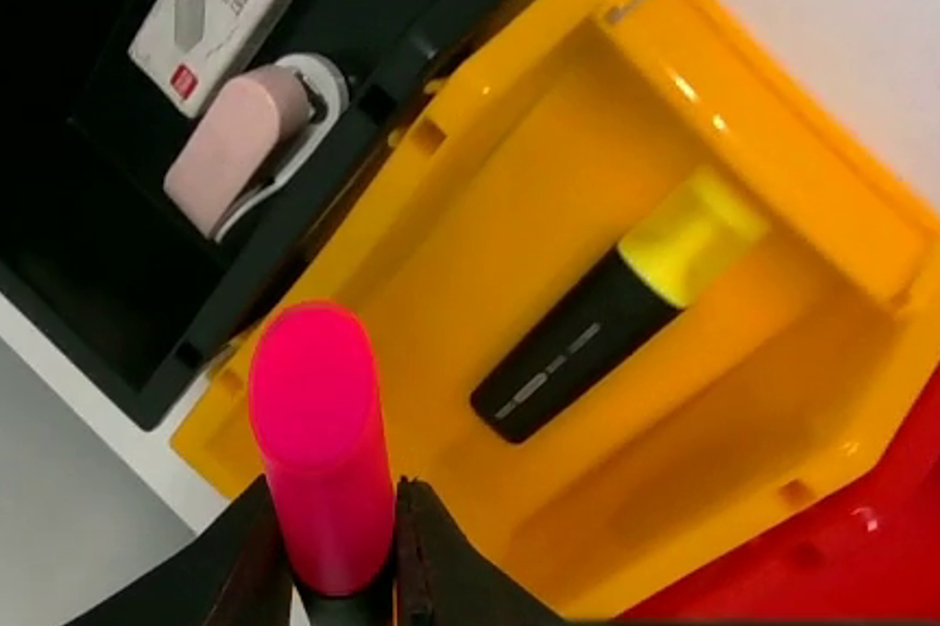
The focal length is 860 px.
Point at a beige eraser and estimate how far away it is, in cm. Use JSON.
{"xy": [236, 147], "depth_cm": 24.4}
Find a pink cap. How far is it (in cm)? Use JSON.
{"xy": [319, 430], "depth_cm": 9.1}
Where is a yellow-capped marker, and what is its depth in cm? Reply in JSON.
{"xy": [611, 315], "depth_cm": 24.8}
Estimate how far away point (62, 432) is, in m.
0.45
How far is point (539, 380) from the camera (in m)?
0.27
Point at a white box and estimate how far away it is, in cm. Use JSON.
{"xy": [214, 11], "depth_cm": 25.3}
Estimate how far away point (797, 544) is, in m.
0.19
